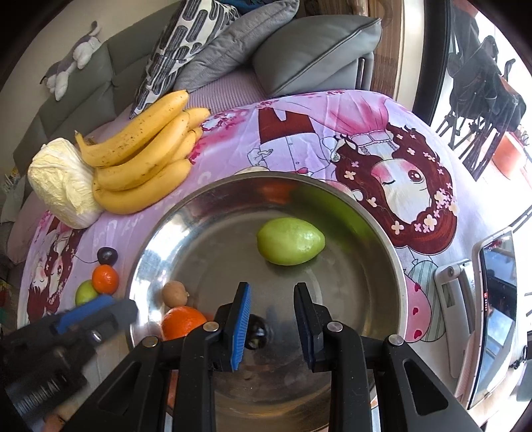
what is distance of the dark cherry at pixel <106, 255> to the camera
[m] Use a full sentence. Looking through the camera, the dark cherry at pixel <106, 255> is about 0.20 m away.
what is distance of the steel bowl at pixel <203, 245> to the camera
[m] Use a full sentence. Looking through the camera, the steel bowl at pixel <203, 245> is about 0.20 m away.
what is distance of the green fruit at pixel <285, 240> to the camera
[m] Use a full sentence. Looking through the camera, the green fruit at pixel <285, 240> is about 0.15 m away.
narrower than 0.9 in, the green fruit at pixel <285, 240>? No.
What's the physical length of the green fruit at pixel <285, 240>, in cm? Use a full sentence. The longest visible dimension of the green fruit at pixel <285, 240> is 5 cm.
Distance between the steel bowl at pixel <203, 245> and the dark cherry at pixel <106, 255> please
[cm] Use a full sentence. Measured point to point, the steel bowl at pixel <203, 245> and the dark cherry at pixel <106, 255> are 14 cm apart.
